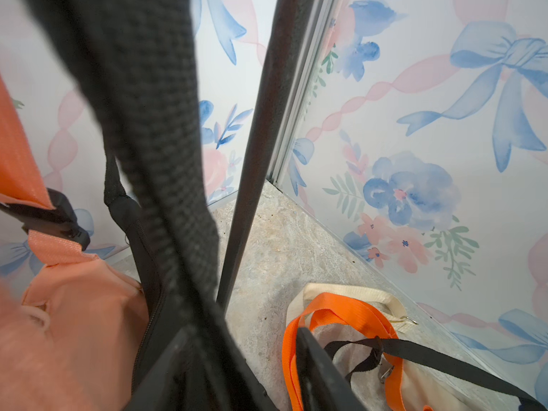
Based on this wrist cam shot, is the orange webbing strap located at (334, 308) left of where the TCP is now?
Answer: No
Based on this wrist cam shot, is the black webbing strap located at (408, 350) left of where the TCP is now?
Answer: No
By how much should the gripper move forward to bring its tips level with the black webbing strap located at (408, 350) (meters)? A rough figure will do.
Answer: The black webbing strap located at (408, 350) lies ahead of the gripper tips, along the gripper axis, by 0.14 meters.
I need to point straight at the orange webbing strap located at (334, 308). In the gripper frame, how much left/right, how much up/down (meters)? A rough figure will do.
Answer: The sideways and vertical offset from the gripper's axis to the orange webbing strap located at (334, 308) is 0.13 meters to the right and 0.21 meters down.
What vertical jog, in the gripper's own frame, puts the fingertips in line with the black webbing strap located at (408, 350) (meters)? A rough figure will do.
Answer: The TCP, moving up or down in gripper coordinates to center on the black webbing strap located at (408, 350), needs to go 0.23 meters down.
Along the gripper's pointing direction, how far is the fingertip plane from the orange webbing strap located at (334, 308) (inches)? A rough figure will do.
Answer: The fingertips would draw level with the orange webbing strap located at (334, 308) after a forward move of 7 inches.
